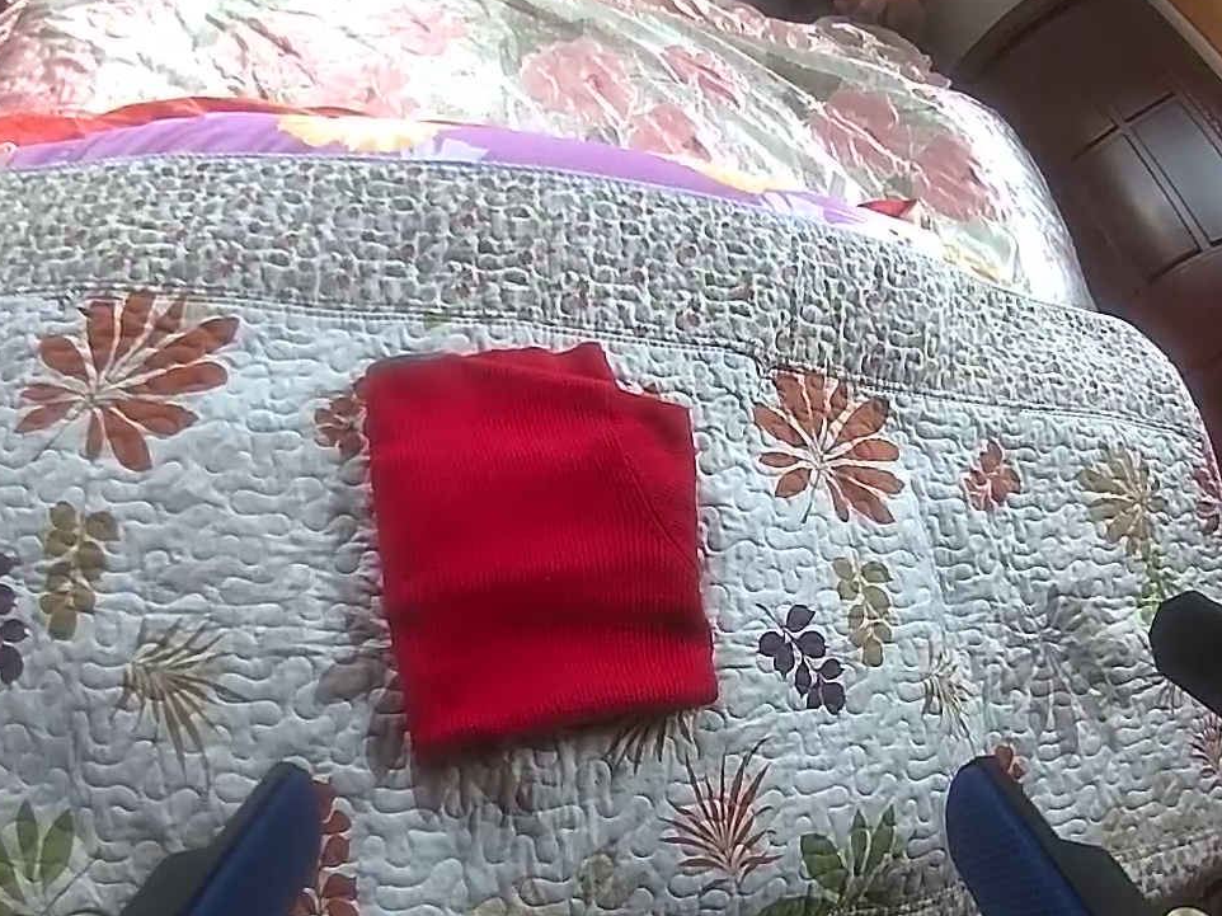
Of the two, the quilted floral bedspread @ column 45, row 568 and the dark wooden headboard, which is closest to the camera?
the quilted floral bedspread

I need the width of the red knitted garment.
around 231 mm

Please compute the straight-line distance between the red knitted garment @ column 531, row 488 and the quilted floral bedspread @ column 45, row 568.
around 359 mm

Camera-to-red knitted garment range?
around 552 mm

